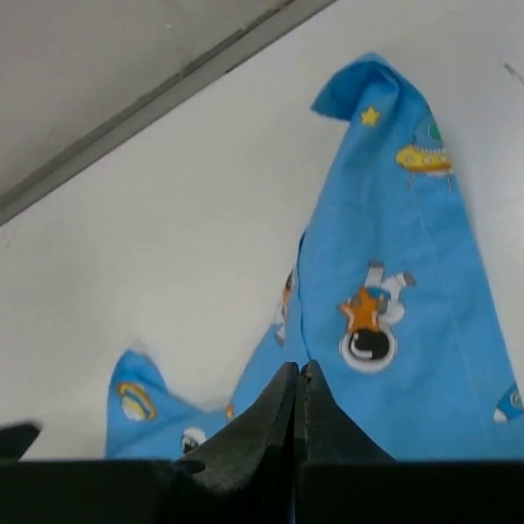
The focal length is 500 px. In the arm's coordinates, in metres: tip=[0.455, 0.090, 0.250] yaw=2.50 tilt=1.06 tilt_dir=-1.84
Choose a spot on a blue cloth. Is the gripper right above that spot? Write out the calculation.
Blue cloth: at (387, 303)
Where the gripper would land: (491, 354)
Gap right in the image ≈ -0.072 m
Gap up in the image ≈ 0.038 m
Image right, in the arm's axes = (cos(yaw), sin(yaw)) = (cos(2.50), sin(2.50)) = (-0.801, 0.598)
Image up, in the arm's axes = (-sin(yaw), cos(yaw)) = (-0.598, -0.801)
Move = gap right · image right + gap up · image up = -0.072 · (-0.801, 0.598) + 0.038 · (-0.598, -0.801) = (0.035, -0.073) m
Goal = tip + move = (0.455, 0.090) + (0.035, -0.073) = (0.490, 0.017) m
Length of the move = √(0.035² + (-0.073)²) = 0.081 m
Lined up (within 0.02 m)? 0.081 ≥ 0.02, so no
